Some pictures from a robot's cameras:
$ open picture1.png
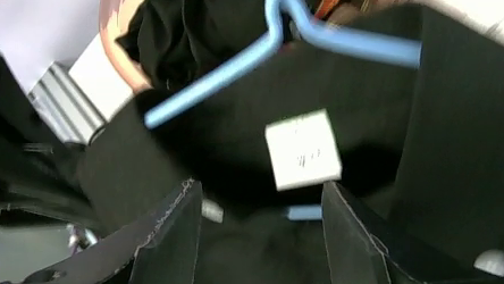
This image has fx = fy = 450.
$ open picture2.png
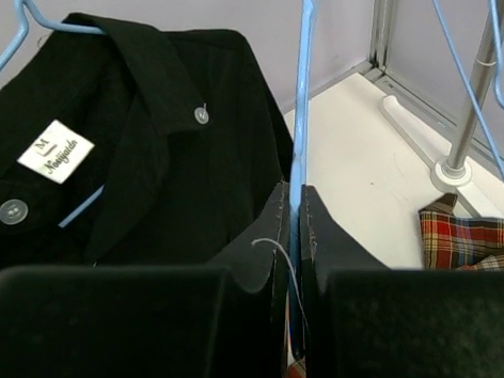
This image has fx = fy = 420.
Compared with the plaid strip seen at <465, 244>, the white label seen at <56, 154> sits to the left in the photo.
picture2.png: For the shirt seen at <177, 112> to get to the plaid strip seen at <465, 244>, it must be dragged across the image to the right.
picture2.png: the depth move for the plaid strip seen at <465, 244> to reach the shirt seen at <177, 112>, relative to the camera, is closer
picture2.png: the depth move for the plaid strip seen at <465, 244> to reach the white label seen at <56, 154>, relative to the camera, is closer
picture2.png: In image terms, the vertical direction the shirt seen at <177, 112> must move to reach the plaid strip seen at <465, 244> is down.
